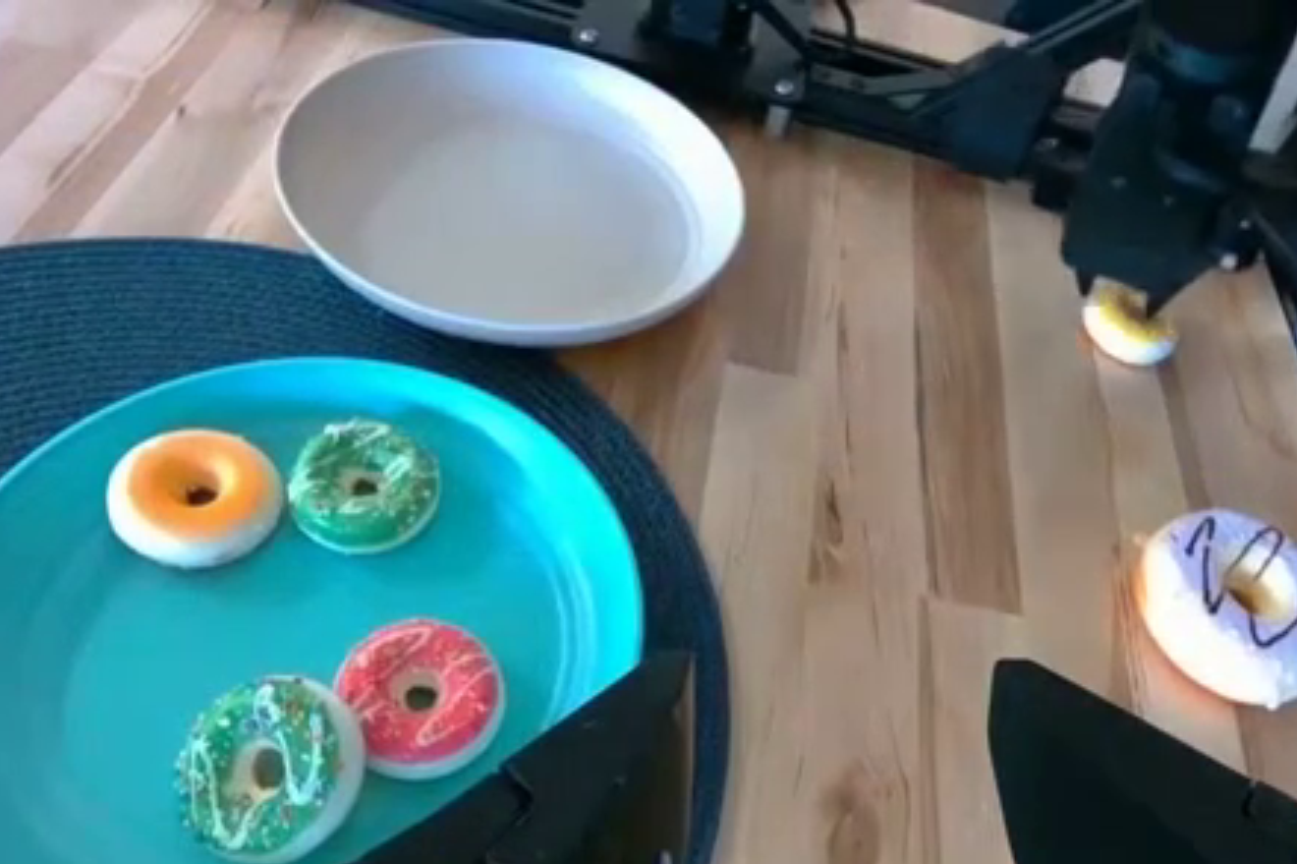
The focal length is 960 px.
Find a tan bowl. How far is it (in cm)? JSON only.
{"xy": [508, 190], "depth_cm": 45.2}
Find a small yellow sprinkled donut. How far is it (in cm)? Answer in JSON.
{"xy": [1124, 328], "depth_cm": 49.2}
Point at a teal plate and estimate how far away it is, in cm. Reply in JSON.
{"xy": [4, 632], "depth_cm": 27.6}
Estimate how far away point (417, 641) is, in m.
0.294
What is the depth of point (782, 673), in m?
0.346
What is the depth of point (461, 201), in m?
0.440
